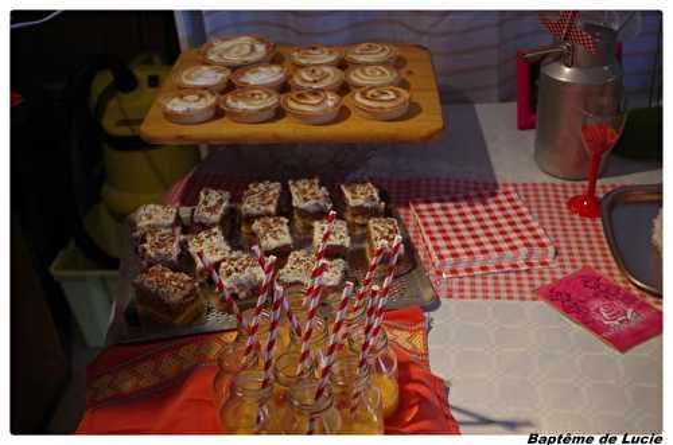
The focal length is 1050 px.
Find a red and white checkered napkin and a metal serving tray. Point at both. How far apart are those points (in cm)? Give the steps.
Red and white checkered napkin: pixel (481, 234), depth ≈ 139.9 cm
Metal serving tray: pixel (222, 321), depth ≈ 128.6 cm
Difference in the image plane ≈ 34.9 cm
Depth difference = 139.9 − 128.6 = 11.3 cm
Distance = √(difference in the image plane² + depth difference²) = √(34.9² + 11.3²) = 36.7 cm
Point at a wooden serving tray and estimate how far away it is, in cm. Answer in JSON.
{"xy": [302, 133], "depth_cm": 142.5}
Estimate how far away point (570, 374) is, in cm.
119.7
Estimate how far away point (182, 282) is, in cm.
128.8
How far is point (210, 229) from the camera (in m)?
1.404
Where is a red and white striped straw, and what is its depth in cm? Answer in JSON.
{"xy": [315, 291], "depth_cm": 108.5}
